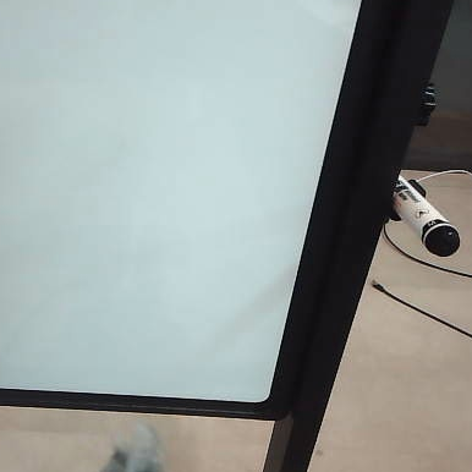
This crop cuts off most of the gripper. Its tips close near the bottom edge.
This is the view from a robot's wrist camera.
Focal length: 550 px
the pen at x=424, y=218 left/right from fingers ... right by 12.1 centimeters
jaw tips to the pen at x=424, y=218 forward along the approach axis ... 17.5 centimeters
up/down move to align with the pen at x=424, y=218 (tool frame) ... down by 4.8 centimeters
